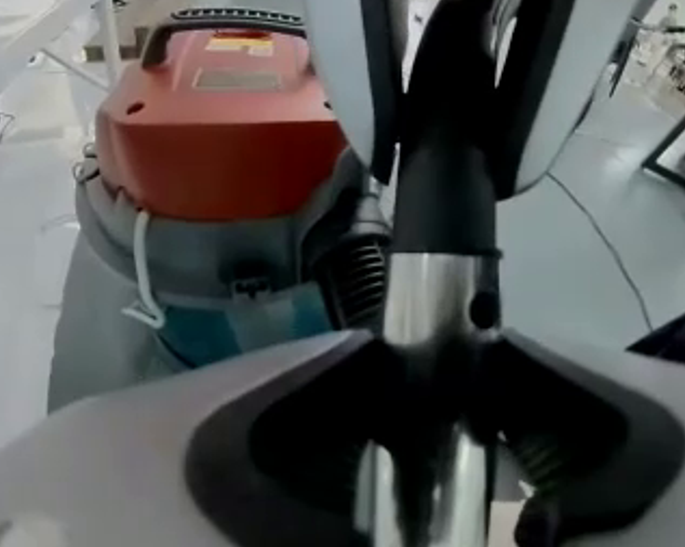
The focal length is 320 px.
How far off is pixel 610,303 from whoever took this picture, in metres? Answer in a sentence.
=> Pixel 610,303 sits 0.644 m from the camera.
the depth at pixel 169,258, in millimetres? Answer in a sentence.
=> The camera is separated from pixel 169,258 by 223 mm.
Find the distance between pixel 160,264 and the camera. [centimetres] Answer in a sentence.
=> Measured from the camera, pixel 160,264 is 22.5 cm away.
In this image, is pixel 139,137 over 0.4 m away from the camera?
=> No
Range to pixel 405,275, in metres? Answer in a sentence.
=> The z-distance from the camera to pixel 405,275 is 0.104 m.
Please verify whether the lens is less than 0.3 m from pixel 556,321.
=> No
